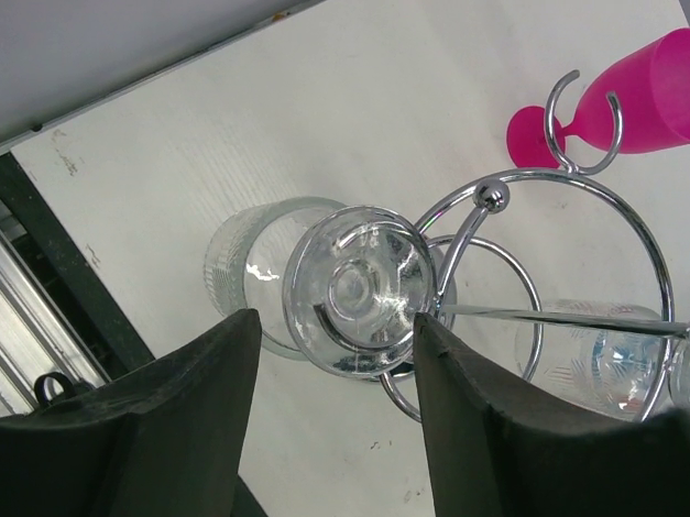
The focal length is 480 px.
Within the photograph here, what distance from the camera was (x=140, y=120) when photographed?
376 millimetres

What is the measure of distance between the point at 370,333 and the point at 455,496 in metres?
0.08

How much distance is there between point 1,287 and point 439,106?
398 millimetres

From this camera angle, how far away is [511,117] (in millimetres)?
487

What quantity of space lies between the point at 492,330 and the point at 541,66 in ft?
0.93

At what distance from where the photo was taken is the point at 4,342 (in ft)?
1.13

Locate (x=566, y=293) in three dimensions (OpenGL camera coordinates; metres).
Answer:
(0.238, -0.037, -0.505)

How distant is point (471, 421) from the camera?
7.4 centimetres

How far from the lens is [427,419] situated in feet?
0.38

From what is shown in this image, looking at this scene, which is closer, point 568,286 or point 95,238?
point 95,238

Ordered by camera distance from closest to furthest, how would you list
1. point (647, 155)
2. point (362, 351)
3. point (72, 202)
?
point (362, 351) < point (72, 202) < point (647, 155)

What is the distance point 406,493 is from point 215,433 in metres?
0.40

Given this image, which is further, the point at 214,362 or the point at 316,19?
the point at 316,19

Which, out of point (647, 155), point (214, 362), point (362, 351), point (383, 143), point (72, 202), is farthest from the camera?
point (647, 155)

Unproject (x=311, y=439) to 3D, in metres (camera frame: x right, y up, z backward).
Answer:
(-0.029, -0.159, -0.414)

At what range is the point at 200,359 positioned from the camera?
9.9 centimetres

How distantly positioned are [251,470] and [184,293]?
0.522 feet

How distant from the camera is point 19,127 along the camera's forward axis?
0.37 meters

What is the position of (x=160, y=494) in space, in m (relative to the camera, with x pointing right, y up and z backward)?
(-0.028, -0.036, -0.072)

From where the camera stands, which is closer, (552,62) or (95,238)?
(95,238)

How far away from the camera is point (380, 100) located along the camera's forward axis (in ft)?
1.45

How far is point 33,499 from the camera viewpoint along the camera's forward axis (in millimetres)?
49

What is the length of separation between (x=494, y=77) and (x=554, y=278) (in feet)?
0.71
